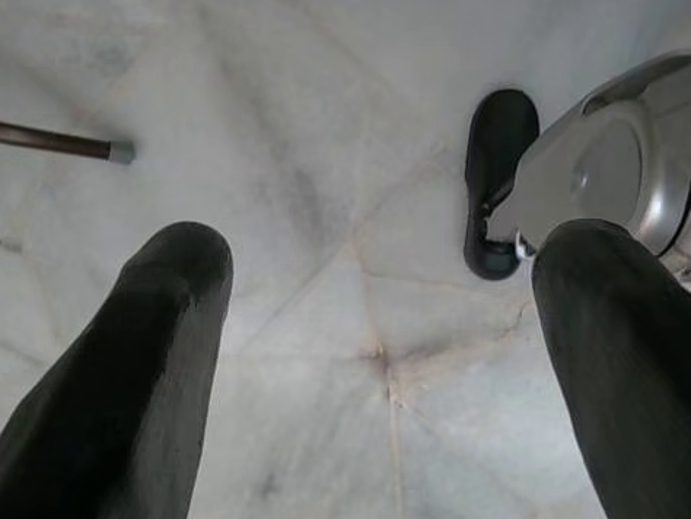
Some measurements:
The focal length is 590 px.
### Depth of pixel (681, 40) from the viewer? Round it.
57 cm

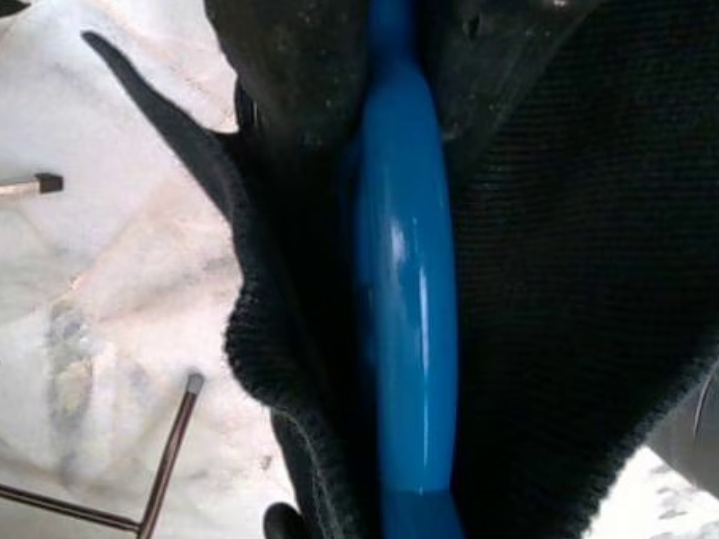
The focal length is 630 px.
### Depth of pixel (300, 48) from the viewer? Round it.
6 cm

